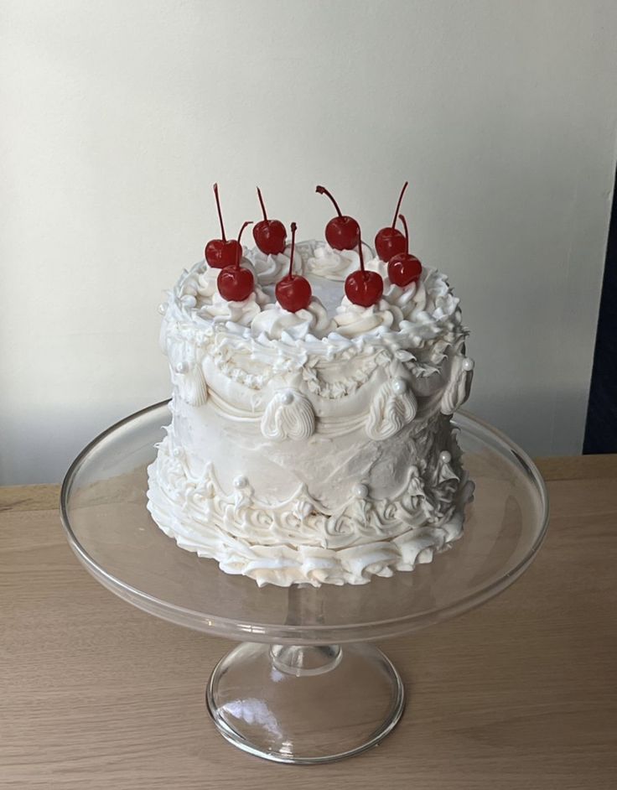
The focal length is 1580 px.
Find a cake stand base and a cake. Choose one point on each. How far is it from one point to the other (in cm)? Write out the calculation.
Cake stand base: pixel (305, 699), depth: about 99.7 cm
Cake: pixel (312, 409), depth: about 84.3 cm
Offset across the image: about 18.5 cm
Depth offset = 99.7 - 84.3 = 15.4 cm
Distance = sqrt(offset across the image^2 + depth offset^2) = sqrt(18.5^2 + 15.4^2) = 24.1 cm
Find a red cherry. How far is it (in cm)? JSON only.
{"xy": [293, 286], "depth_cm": 85.8}
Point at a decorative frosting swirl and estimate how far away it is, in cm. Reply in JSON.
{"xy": [292, 321], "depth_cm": 86.1}
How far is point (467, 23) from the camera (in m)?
1.149
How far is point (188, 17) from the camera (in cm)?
112.4
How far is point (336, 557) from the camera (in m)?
0.867
